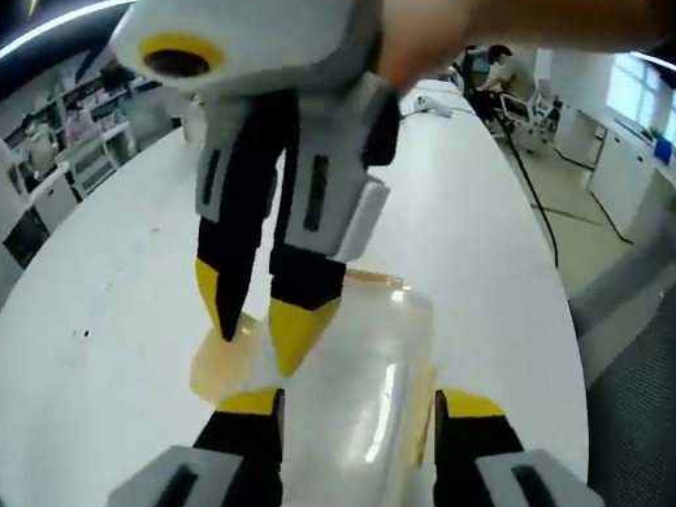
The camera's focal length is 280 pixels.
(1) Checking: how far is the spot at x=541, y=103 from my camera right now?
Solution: By my estimate, the spot at x=541, y=103 is 96.2 in from the camera.
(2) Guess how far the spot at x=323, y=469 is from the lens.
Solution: In this image, the depth of the spot at x=323, y=469 is roughly 6.1 in.
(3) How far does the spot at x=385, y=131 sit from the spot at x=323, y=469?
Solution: The distance from the spot at x=323, y=469 to the spot at x=385, y=131 is 8.4 in.
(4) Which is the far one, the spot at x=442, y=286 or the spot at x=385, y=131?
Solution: For the spot at x=442, y=286 versus the spot at x=385, y=131, the deeper object is the spot at x=442, y=286.
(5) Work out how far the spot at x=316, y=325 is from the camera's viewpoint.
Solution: The estimated depth of the spot at x=316, y=325 from the camera is 4.2 in.
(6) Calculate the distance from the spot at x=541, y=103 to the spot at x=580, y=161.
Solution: The segment joining the spot at x=541, y=103 and the spot at x=580, y=161 has a length of 36.5 in.
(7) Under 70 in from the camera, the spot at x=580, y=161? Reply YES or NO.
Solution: NO
